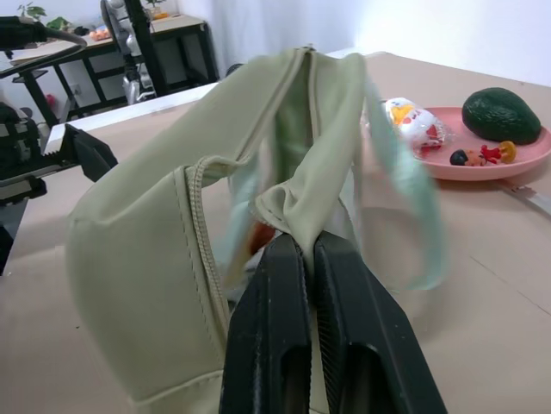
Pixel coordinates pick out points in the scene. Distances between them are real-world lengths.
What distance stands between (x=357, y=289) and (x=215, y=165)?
66 mm

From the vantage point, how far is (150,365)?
10.7 centimetres

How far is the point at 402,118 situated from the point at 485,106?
0.099m

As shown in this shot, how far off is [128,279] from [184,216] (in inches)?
1.03

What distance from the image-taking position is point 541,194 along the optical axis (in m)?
0.312

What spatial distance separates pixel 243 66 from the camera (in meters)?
0.150

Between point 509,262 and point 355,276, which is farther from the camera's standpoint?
point 509,262

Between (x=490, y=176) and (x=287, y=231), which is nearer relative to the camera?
(x=287, y=231)

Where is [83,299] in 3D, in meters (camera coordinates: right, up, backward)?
(-0.059, -0.029, -0.106)

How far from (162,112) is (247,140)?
2.231 ft

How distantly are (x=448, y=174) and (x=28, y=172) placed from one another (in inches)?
13.98

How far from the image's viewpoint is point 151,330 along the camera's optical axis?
4.12 inches

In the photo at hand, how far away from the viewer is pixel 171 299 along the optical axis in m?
0.103

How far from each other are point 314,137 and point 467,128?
37.3 cm

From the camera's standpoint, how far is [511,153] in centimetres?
35.4

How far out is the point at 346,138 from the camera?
0.115 m

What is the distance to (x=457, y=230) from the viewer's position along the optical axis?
292 mm

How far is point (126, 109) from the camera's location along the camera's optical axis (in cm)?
79.6

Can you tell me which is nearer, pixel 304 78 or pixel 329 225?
pixel 329 225

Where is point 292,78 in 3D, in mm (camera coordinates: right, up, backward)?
(9, 55, -145)

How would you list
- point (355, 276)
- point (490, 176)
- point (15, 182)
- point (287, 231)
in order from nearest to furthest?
1. point (355, 276)
2. point (287, 231)
3. point (15, 182)
4. point (490, 176)

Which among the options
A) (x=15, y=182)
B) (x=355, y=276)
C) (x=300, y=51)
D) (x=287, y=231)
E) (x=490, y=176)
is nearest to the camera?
(x=355, y=276)

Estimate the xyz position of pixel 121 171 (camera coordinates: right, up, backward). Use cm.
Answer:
(-5.2, 1.2, -11.8)
